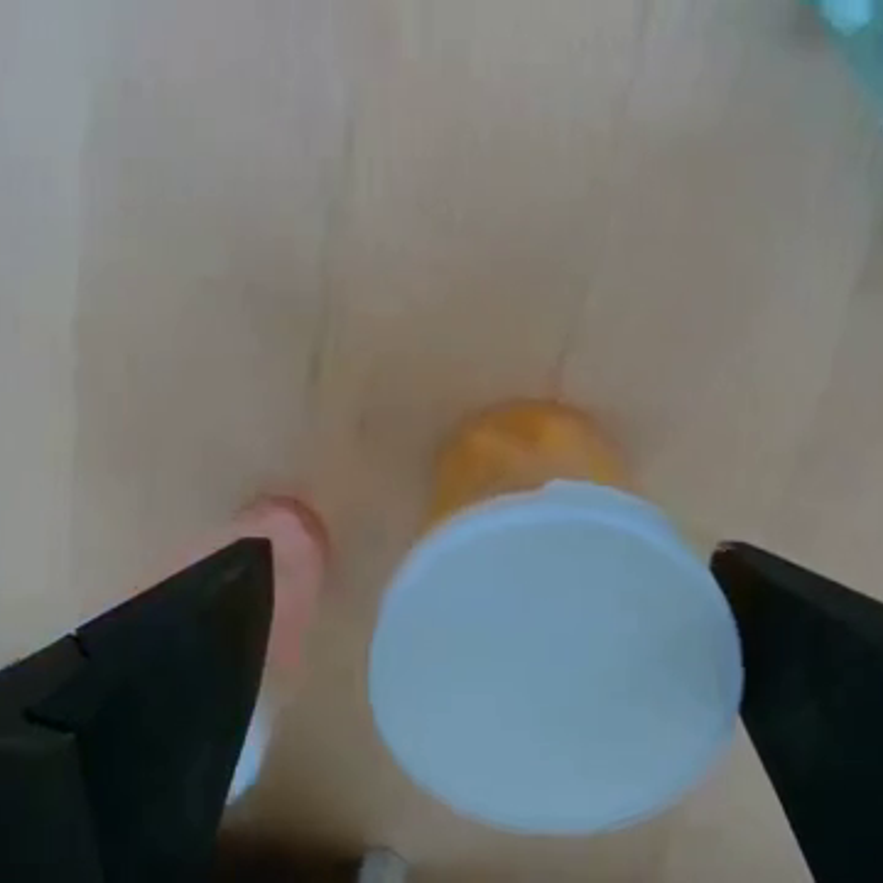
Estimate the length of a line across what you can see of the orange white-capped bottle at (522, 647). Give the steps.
Real span ≈ 4.5 cm
Edge pixels: (390, 751), (674, 529)
Apparent span = √((674 - 390)² + (751 - 529)²) = 360 px
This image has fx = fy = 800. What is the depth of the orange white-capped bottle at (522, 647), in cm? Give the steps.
Depth = focal length · real span / apparent span = 800 · 4.5 / 360 = 10.0 cm
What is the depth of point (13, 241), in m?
0.152
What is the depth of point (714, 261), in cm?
14.3
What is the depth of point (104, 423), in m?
0.162
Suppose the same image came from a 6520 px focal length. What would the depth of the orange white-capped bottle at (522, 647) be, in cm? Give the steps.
Depth = focal length · real span / apparent span = 6520 · 4.5 / 360 = 81.5 cm
